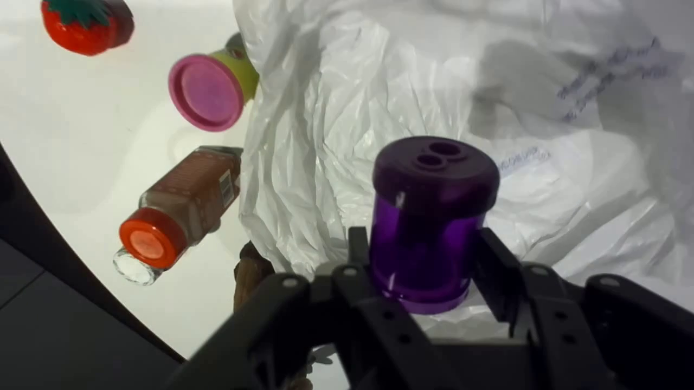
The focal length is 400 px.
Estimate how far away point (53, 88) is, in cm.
35.7
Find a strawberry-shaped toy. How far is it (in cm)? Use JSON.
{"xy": [81, 32], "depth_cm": 27.5}
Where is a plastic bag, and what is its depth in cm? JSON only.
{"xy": [358, 80], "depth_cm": 27.1}
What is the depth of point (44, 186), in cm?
44.0
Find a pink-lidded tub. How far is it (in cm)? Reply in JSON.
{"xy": [209, 91], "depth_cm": 26.2}
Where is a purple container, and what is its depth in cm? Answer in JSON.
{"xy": [422, 244], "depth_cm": 13.7}
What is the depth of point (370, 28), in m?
0.253
